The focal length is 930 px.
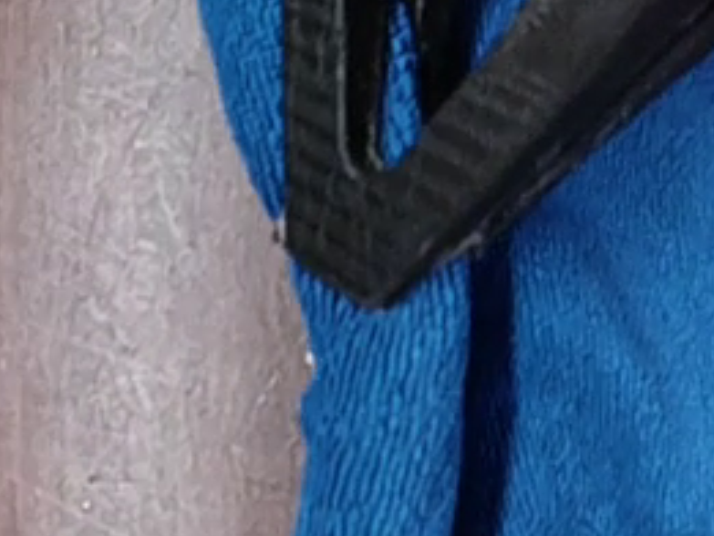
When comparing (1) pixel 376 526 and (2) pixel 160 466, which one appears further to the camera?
(2) pixel 160 466

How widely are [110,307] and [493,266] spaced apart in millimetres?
60

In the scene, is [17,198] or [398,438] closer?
[398,438]

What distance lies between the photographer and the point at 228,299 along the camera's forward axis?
5.54 inches

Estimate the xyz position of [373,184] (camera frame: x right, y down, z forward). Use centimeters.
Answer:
(0.2, -0.9, 9.7)

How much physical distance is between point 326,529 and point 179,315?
0.155 feet

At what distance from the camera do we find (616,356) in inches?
4.84

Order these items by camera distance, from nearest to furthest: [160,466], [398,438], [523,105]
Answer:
[523,105], [398,438], [160,466]

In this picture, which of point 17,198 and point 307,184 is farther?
point 17,198

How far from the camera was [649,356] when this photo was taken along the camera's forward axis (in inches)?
4.82

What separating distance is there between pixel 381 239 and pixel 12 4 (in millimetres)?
91

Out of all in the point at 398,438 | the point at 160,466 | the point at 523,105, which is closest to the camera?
the point at 523,105

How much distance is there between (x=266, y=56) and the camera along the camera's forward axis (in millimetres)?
119

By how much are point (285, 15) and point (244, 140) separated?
25 mm

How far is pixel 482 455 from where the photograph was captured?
0.122 meters

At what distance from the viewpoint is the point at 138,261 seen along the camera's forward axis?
5.61 inches

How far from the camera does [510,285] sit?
126 millimetres

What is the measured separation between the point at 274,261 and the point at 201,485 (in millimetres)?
36

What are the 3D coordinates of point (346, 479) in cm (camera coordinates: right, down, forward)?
(-0.1, 2.5, 10.7)

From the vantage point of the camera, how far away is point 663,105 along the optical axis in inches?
5.03

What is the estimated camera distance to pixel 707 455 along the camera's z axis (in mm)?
120

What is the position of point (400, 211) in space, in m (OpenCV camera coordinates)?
(0.005, -0.006, 0.096)

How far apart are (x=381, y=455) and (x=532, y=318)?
0.106ft
